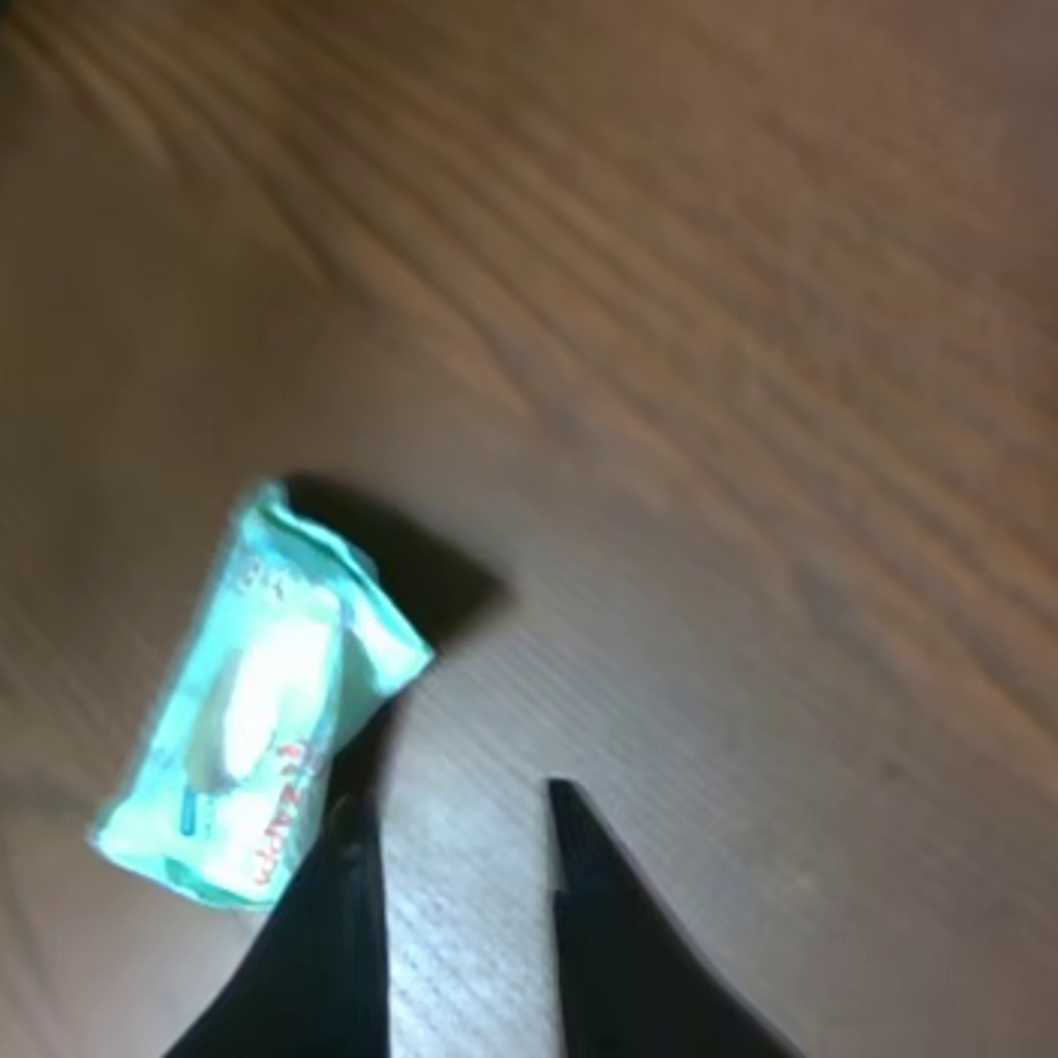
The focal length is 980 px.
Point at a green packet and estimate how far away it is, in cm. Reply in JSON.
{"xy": [308, 650], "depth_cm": 26.8}
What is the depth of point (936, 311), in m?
0.24
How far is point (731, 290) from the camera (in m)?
0.26
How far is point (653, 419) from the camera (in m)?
0.27
